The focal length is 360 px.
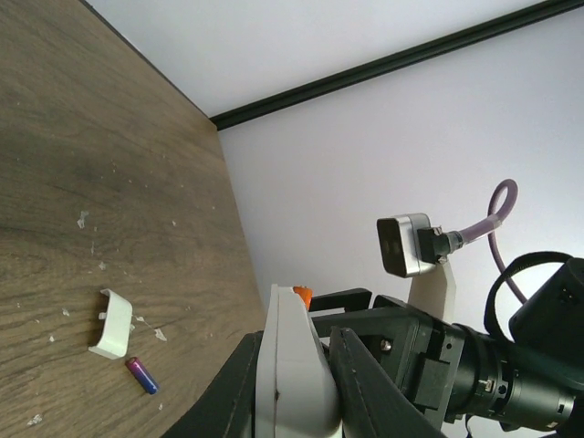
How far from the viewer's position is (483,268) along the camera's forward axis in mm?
762

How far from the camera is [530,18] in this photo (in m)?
0.799

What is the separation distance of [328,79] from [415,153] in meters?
0.270

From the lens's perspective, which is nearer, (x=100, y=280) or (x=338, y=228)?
(x=100, y=280)

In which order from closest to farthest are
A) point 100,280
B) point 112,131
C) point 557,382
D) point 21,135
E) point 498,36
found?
point 557,382, point 21,135, point 100,280, point 112,131, point 498,36

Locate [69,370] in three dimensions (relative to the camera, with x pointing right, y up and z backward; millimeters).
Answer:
(-169, -111, -264)

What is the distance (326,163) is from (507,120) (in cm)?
42.0

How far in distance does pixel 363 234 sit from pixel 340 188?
0.119 meters

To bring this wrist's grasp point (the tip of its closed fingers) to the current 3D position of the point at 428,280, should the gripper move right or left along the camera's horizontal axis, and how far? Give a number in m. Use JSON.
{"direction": "right", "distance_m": 0.090}

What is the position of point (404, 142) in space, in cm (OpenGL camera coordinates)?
(25.3, 18.4, -83.0)

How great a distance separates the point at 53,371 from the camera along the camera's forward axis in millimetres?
251

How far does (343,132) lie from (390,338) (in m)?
0.712

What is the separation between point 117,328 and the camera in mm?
311

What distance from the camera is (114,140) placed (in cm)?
41.4

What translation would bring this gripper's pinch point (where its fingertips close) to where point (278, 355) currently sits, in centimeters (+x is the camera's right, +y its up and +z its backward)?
(-0.4, 0.7, 2.2)

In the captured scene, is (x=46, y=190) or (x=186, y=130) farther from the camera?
(x=186, y=130)

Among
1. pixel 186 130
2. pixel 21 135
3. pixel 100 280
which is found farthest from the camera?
pixel 186 130

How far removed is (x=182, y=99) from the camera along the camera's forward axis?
682mm

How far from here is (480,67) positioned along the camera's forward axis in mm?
821

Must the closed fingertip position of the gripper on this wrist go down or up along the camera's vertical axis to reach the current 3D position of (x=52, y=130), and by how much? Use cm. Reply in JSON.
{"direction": "up", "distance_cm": 11.8}

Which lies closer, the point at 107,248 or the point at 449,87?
the point at 107,248

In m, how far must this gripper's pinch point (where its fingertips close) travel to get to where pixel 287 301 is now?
0.014

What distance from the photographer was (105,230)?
352 mm

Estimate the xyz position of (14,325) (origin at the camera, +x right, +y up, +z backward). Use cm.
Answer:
(-18.6, -6.8, -23.3)

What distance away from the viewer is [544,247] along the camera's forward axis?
0.759 meters

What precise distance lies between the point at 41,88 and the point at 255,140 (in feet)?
1.915

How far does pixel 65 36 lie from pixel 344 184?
1.955 ft
